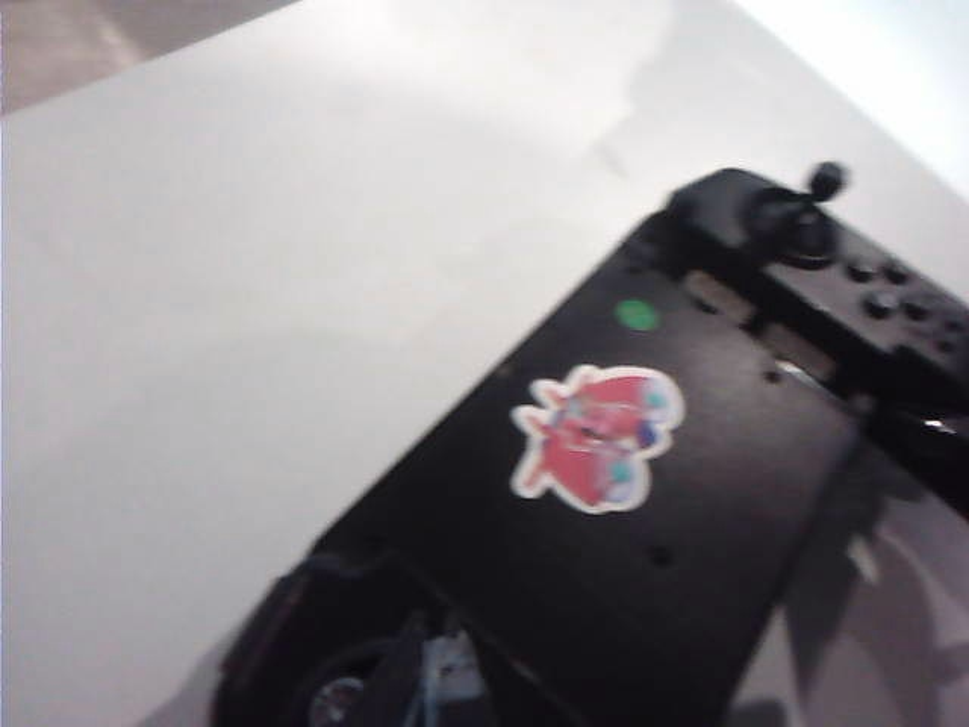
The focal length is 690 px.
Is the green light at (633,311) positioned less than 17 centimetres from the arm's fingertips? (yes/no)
Yes.

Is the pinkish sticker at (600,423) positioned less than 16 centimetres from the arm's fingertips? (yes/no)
Yes.

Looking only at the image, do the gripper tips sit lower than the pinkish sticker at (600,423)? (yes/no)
Yes.

